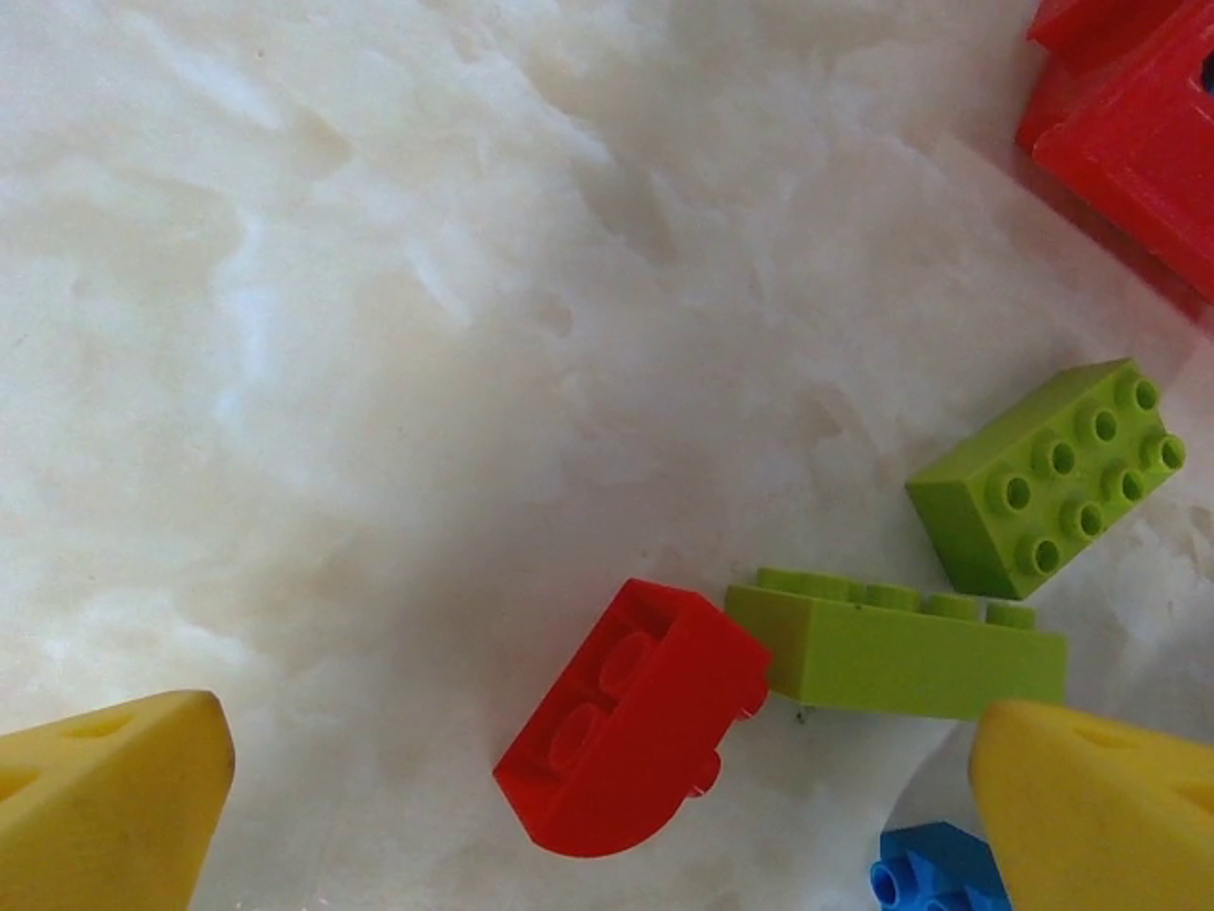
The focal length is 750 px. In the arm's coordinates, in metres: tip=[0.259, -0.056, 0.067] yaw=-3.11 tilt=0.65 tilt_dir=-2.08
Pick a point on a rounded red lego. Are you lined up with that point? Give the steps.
Rounded red lego: pixel (632, 718)
Where the gripper would land if lowered vertically: (495, 660)
Gap right in the picture: about 0.016 m
Gap up in the picture: about -0.007 m
Picture right, in the arm's axes = (cos(yaw), sin(yaw)) = (cos(-3.11), sin(-3.11)) = (-1.000, -0.032)
Picture up, in the arm's axes = (-sin(yaw), cos(yaw)) = (0.032, -1.000)
Move = gap right * picture right + gap up * picture up = 0.016 * (-1.000, -0.032) + (-0.007) * (0.032, -1.000) = (-0.016, 0.006) m
Target = tip + move = (0.259, -0.056) + (-0.016, 0.006) = (0.243, -0.050) m
Distance to move = sqrt((-0.016)^2 + 0.006^2) = 0.017 m
Lined up (within 0.02 m)? 0.017 < 0.02, so yes
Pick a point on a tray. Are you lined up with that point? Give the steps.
Tray: pixel (1129, 95)
Where the gripper would land if lowered vertically: (495, 660)
Gap right in the picture: about 0.123 m
Gap up in the picture: about 0.116 m
Picture right, in the arm's axes = (cos(yaw), sin(yaw)) = (cos(-3.11), sin(-3.11)) = (-1.000, -0.032)
Picture up, in the arm's axes = (-sin(yaw), cos(yaw)) = (0.032, -1.000)
Move = gap right * picture right + gap up * picture up = 0.123 * (-1.000, -0.032) + 0.116 * (0.032, -1.000) = (-0.119, -0.120) m
Target = tip + move = (0.259, -0.056) + (-0.119, -0.120) = (0.140, -0.176) m
Distance to move = sqrt((-0.119)^2 + (-0.120)^2) = 0.169 m
Lined up (within 0.02 m)? 0.169 >= 0.02, so no
